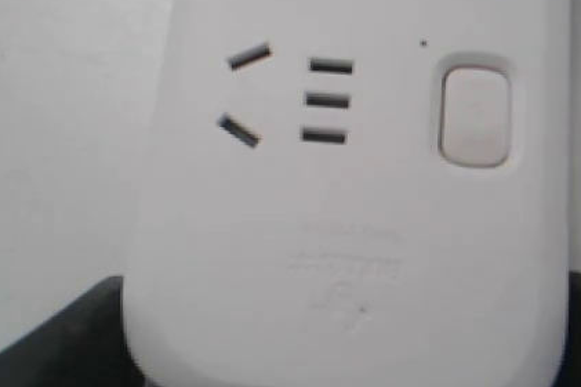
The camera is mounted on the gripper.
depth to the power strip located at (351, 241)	11.0 cm.
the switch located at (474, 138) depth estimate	11.5 cm.
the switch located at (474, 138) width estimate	1.2 cm.
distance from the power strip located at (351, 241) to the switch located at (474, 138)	2.7 cm.
